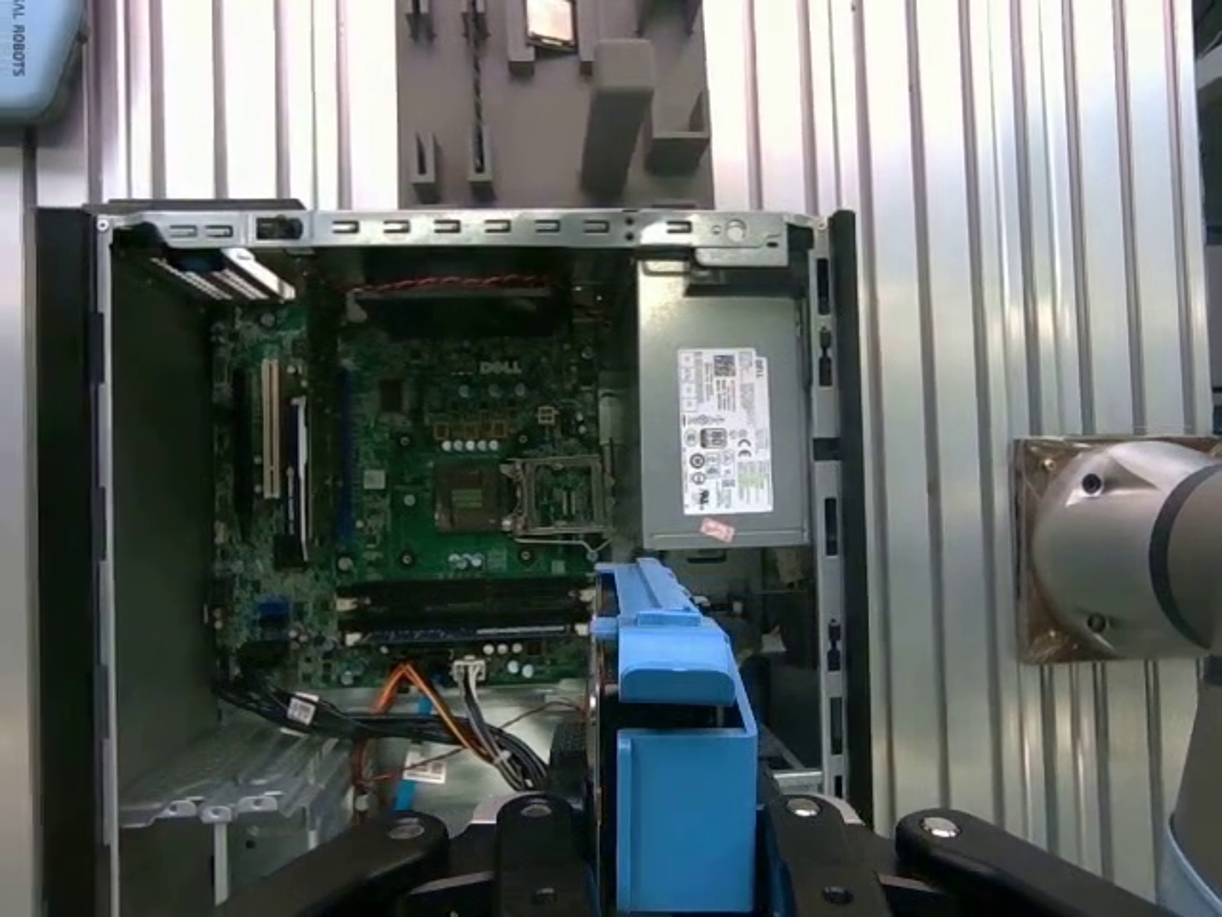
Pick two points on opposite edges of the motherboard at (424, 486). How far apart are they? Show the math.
True size ≈ 24.5 cm
Endpoints: (216, 493), (607, 481)
Apparent size = √((607 − 216)² + (493 − 481)²) = 391 px
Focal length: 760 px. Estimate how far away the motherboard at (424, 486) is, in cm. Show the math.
Distance = focal length × true size / apparent size = 760 × 24.5 / 391 = 47.6 cm
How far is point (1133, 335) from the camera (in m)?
0.547
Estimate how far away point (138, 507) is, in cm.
35.9
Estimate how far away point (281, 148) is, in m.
0.501
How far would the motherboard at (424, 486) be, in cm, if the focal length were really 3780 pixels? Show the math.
Distance = focal length × true size / apparent size = 3780 × 24.5 / 391 = 236.9 cm
